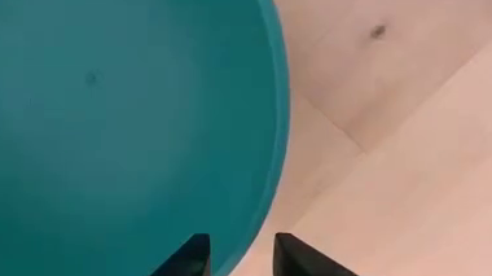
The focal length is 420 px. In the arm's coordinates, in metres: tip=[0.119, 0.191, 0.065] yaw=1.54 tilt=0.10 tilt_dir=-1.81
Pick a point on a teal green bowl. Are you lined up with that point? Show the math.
Teal green bowl: at (42, 80)
Going straight down, the gripper lands at: (251, 245)
Gap right in the image ≈ -0.087 m
Gap up in the image ≈ 0.037 m
Image right, in the arm's axes = (cos(yaw), sin(yaw)) = (cos(1.54), sin(1.54)) = (0.031, 1.000)
Image up, in the arm's axes = (-sin(yaw), cos(yaw)) = (-1.000, 0.031)
Move = gap right × image right + gap up × image up = -0.087 × (0.031, 1.000) + 0.037 × (-1.000, 0.031) = (-0.040, -0.086) m
Target = tip + move = (0.119, 0.191) + (-0.040, -0.086) = (0.079, 0.105) m
Length of the move = √((-0.040)² + (-0.086)²) = 0.095 m
Lined up (within 0.02 m)? 0.095 ≥ 0.02, so no
